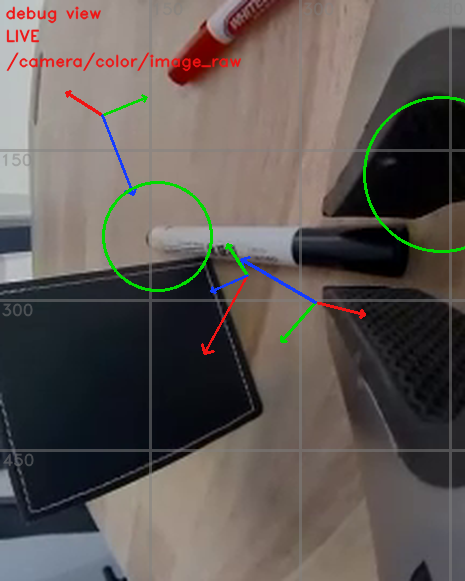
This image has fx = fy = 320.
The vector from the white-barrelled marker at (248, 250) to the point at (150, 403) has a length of 75mm.
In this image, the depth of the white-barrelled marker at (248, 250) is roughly 139mm.
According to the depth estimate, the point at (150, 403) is 125mm from the camera.
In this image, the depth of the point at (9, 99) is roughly 619mm.
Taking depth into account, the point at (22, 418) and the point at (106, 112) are 246mm apart.
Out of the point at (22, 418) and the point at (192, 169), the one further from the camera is the point at (192, 169).
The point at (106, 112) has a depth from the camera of 236mm.
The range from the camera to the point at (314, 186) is 125mm.
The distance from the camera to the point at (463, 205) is 91mm.
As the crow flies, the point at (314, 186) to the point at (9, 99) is 891mm.
